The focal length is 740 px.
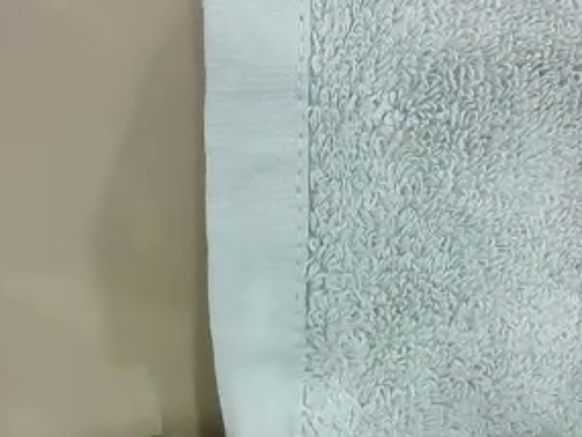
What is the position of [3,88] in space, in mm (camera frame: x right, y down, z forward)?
(-53, -24, 128)

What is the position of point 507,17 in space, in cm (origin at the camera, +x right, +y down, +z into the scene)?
(3.7, -3.5, 12.2)

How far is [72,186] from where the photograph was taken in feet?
0.439

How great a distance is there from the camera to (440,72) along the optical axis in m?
0.125

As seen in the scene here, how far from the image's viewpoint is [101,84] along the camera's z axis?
0.419 ft

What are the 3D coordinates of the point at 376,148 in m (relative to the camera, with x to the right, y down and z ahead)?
(0.015, -0.012, 0.130)

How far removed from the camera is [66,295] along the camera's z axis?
14.1cm

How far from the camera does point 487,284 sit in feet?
0.449

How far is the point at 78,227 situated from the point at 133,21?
0.040m

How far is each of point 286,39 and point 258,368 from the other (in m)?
0.063

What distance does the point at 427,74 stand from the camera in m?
0.125

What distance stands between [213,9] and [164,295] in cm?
5.4

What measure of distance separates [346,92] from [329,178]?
0.051ft

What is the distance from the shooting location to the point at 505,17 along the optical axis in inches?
4.79

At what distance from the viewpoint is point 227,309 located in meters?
0.140

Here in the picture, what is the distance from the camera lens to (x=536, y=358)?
14.2cm

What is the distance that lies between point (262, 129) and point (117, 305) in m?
0.045

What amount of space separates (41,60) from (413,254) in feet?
0.251
